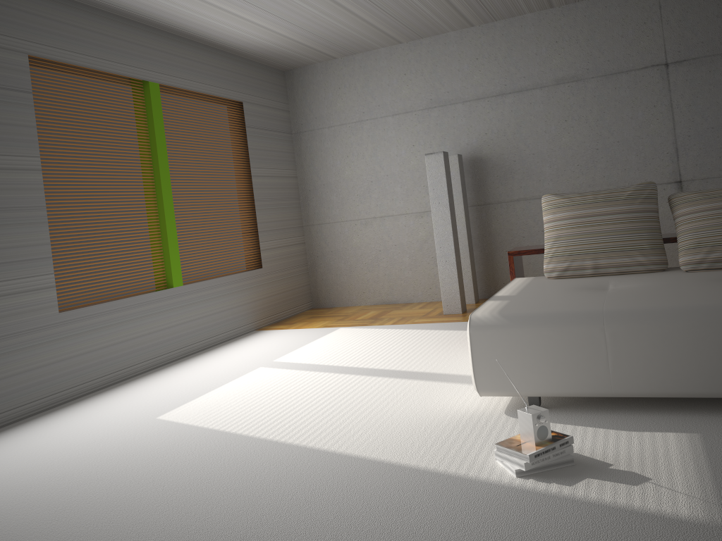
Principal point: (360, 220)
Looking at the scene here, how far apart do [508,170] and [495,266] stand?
112 centimetres

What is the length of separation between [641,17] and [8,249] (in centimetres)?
622

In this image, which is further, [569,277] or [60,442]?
[569,277]

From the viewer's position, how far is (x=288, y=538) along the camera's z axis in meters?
2.21

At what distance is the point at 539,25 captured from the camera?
689cm

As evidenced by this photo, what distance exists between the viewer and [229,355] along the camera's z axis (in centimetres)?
568

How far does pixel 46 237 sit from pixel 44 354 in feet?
2.79

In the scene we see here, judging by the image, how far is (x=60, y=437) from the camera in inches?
148

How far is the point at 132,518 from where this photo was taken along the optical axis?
253 cm

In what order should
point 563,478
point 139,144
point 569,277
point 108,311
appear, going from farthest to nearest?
point 139,144
point 108,311
point 569,277
point 563,478

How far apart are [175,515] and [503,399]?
183 centimetres

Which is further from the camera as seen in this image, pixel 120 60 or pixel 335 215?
pixel 335 215

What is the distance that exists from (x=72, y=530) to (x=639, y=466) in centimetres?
225

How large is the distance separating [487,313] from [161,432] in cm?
200

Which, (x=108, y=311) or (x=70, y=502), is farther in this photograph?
(x=108, y=311)

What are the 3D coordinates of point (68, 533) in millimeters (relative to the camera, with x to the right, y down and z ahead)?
(-1154, 1234, 2455)

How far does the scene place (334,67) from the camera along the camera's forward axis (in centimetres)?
789

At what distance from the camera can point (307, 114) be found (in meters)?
8.08

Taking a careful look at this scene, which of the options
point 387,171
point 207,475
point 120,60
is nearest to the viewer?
point 207,475

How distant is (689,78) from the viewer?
6.33 metres

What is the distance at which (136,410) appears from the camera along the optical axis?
4172 mm

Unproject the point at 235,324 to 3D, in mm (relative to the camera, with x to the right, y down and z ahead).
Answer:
(-1331, 1098, 6594)

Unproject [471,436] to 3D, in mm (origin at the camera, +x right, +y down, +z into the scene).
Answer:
(528, 1033, 2983)
